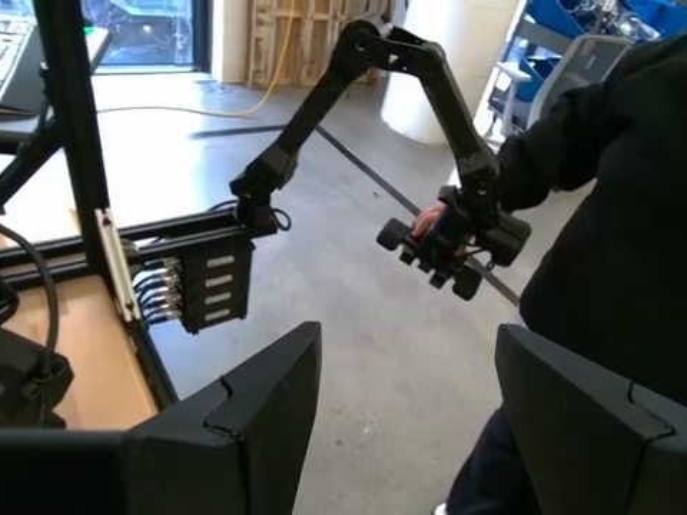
Prompt: Say whether the spot at pixel (348, 398) sits closer to the lens than the spot at pixel (601, 336) does. Return a boolean.
Response: false

Prompt: How far away from the viewer does the spot at pixel (679, 364) sit, in centimetres?
Response: approx. 45.0 centimeters

Prompt: distance from the spot at pixel (348, 398) to the spot at pixel (483, 62), in centimetres?
Response: approx. 253.9 centimeters

Prompt: Report the depth value at the spot at pixel (25, 189). Answer in centimetres.
Response: approx. 78.2 centimeters

Prompt: Between the spot at pixel (483, 62) and the spot at pixel (10, 248), what's closest to the camera?
Response: the spot at pixel (10, 248)

Prompt: What's the camera depth reading for the spot at pixel (448, 172), in centimetres?
Response: approx. 313.4 centimeters

